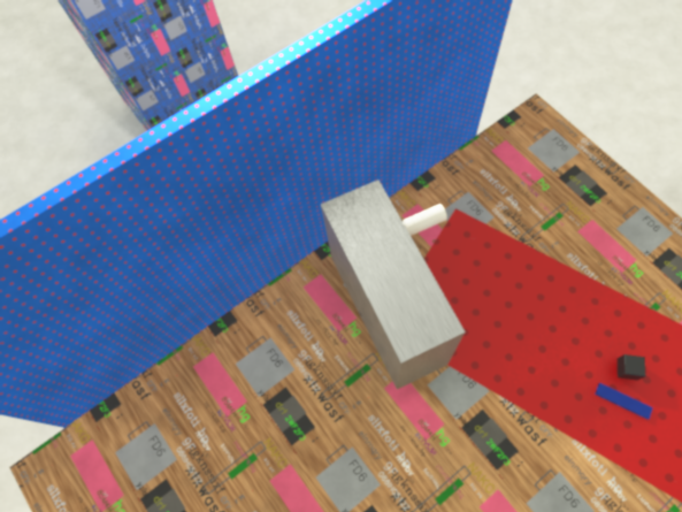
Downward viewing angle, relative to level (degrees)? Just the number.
65
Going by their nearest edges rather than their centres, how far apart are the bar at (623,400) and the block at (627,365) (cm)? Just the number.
2
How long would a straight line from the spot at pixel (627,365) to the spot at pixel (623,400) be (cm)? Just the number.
5
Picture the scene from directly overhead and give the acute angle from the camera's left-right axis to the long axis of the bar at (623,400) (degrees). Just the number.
29
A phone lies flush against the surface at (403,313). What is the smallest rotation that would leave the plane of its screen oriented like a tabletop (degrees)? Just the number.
0
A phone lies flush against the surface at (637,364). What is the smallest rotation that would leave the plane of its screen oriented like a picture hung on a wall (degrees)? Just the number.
90
